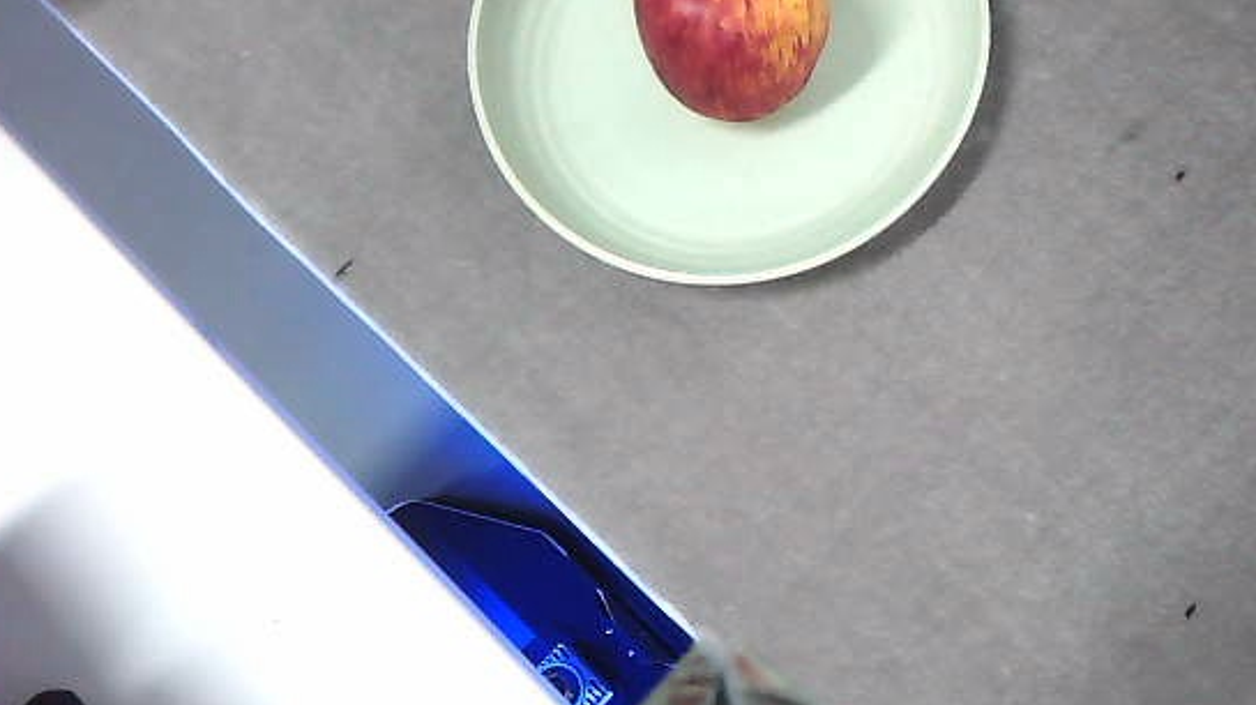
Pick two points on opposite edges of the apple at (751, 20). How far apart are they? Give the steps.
True size ≈ 6.9 cm
Endpoints: (637, 20), (830, 20)
Size in the image = 830 - 637 = 193 px
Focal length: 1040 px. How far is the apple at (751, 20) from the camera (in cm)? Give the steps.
Depth = focal length · true size / size in the image = 1040 · 6.9 / 193 = 37.2 cm
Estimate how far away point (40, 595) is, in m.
0.398
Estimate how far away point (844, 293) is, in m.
0.404
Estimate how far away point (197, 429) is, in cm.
40.6
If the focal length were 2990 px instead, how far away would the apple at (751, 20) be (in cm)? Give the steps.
Depth = focal length · true size / size in the image = 2990 · 6.9 / 193 = 106.9 cm
